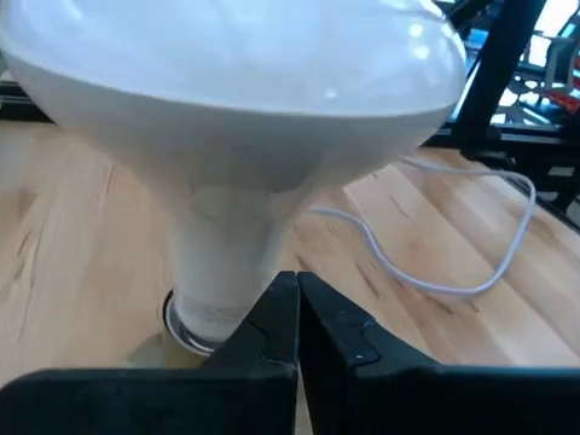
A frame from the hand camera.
### Estimate depth: the spot at pixel (547, 296). [m] Just the number.
0.31

### Give me the range from the camera to the spot at pixel (106, 248). [m] Just the number.
0.26

### depth check: the spot at pixel (462, 280) beyond the spot at pixel (431, 167)?
no

